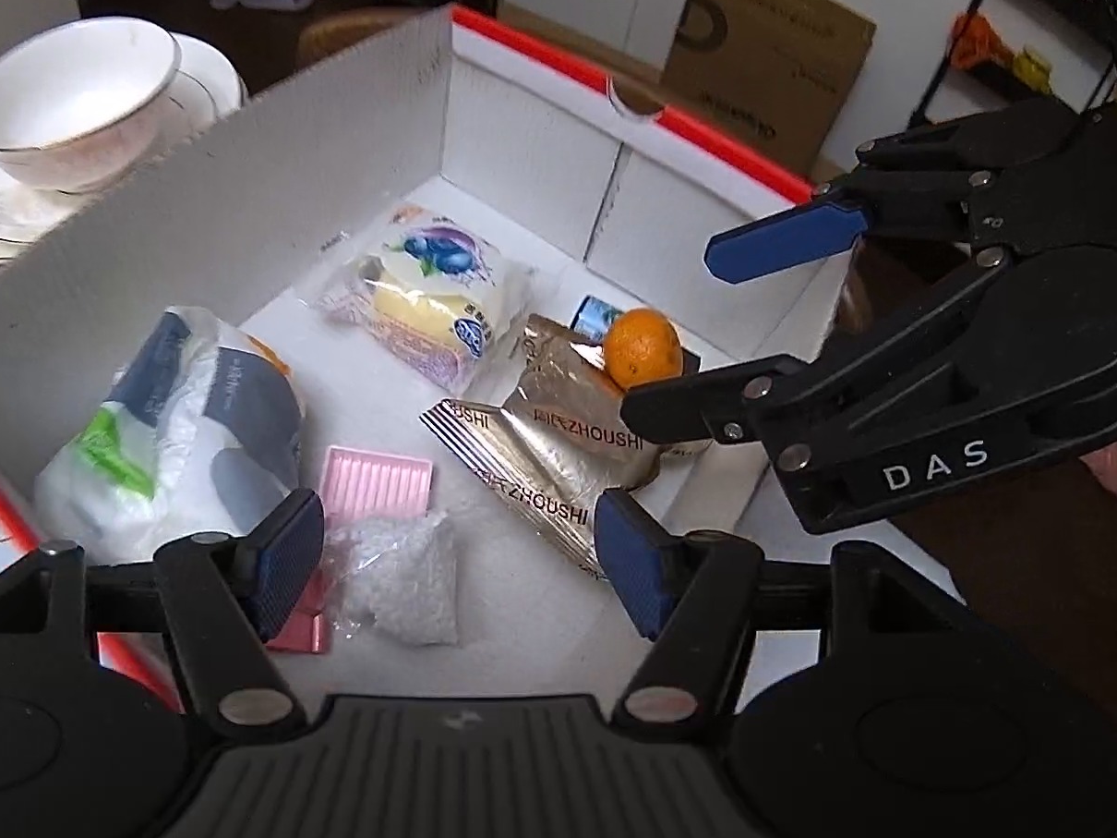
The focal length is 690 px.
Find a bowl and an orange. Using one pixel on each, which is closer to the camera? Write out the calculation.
Bowl: pixel (69, 107), depth ~ 31.1 cm
Orange: pixel (639, 349), depth ~ 26.9 cm
Compare the depths: 26.9 < 31.1
Answer: orange
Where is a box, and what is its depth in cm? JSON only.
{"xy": [767, 53], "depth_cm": 141.3}
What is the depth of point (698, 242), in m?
0.302
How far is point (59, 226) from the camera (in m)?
0.197
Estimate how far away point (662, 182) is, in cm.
29.5
